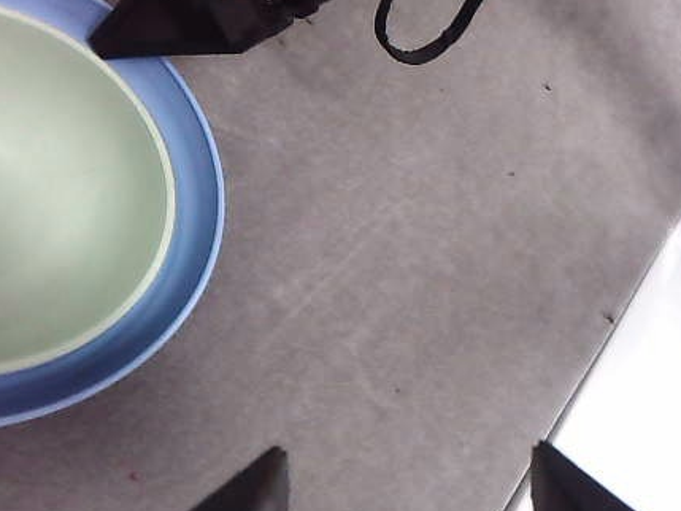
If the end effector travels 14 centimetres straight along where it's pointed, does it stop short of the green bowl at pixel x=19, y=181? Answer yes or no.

Yes.

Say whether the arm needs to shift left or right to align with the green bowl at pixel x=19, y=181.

My answer: left.

